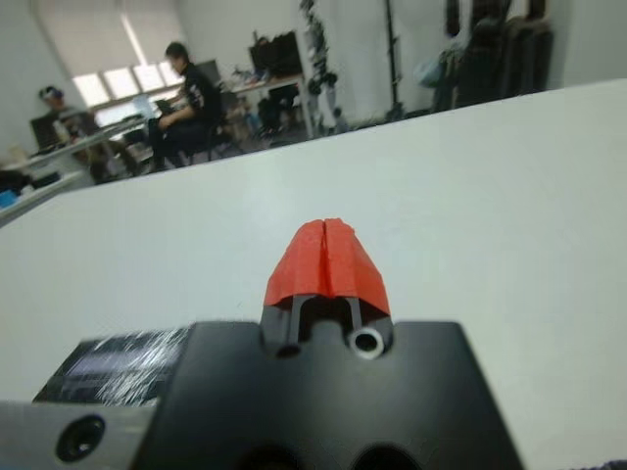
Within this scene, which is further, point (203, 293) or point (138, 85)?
point (138, 85)

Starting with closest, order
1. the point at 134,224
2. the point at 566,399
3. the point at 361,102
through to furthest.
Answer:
the point at 566,399, the point at 134,224, the point at 361,102

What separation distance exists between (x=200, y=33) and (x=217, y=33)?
0.906 feet

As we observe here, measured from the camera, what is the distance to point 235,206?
1.367ft

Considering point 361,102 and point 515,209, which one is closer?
point 515,209

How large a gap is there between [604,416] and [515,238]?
13.5 centimetres

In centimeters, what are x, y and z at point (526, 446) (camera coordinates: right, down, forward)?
(8.3, 7.8, 11.7)

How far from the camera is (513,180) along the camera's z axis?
0.296 metres

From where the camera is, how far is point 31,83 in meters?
2.771

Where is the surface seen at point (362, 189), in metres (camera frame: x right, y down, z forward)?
(0.050, -0.080, 0.362)

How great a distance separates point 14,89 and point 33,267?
12.211ft

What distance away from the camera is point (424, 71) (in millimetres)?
2653

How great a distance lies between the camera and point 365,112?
3128 millimetres

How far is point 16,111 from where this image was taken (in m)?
2.647

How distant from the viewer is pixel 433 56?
2732mm

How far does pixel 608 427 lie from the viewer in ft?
0.374

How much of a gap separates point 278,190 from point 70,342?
29.4 cm
